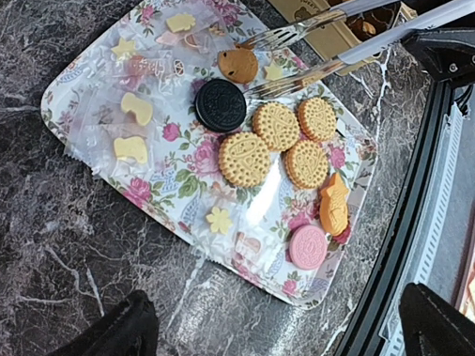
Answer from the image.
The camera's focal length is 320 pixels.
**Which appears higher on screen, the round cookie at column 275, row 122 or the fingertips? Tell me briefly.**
The round cookie at column 275, row 122 is higher in the picture.

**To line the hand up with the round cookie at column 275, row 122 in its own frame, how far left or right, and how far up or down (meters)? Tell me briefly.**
Shift 0.001m left and 0.021m down.

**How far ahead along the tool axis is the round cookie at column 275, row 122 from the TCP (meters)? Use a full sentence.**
Moving straight along its axis, the tool tip reaches the level of the round cookie at column 275, row 122 after 0.214m.

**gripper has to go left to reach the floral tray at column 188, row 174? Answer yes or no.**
yes

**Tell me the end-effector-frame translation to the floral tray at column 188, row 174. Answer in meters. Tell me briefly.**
The gripper should go 0.070m left, 0.041m down and 0.153m forward.

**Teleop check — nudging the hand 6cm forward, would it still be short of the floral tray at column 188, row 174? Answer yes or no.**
yes

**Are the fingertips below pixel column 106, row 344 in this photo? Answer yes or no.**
No.

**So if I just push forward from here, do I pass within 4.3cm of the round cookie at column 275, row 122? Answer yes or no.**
yes

